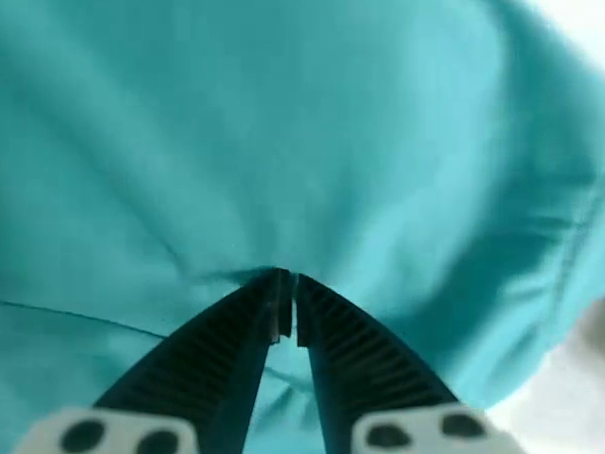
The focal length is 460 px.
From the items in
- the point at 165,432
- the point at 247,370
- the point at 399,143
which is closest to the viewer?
the point at 165,432

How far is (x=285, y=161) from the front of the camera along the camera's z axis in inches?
4.88

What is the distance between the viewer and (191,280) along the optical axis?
0.431 feet

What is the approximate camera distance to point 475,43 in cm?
11.7

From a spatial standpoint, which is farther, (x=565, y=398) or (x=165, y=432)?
(x=565, y=398)

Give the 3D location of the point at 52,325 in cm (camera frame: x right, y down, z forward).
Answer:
(-7.0, 2.8, 13.3)

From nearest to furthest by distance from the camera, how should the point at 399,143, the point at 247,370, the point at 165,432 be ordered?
the point at 165,432 → the point at 247,370 → the point at 399,143

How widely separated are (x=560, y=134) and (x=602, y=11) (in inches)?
1.31

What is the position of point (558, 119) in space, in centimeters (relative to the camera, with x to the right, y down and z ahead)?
(6.8, -2.9, 12.1)

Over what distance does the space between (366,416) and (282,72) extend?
0.274ft

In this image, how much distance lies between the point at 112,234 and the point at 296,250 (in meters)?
0.050

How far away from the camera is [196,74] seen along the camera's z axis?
0.386ft

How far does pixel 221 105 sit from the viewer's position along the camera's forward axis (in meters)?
0.120

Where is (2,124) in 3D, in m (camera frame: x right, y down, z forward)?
(-0.076, -0.026, 0.118)

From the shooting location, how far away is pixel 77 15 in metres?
0.113

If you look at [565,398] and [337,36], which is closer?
[337,36]

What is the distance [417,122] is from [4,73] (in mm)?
105

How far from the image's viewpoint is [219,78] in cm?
11.8

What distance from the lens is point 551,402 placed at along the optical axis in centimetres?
14.3

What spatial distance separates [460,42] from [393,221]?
0.050 metres

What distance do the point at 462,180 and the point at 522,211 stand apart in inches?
0.77

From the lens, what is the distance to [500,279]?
131 mm

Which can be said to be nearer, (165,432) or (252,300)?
(165,432)
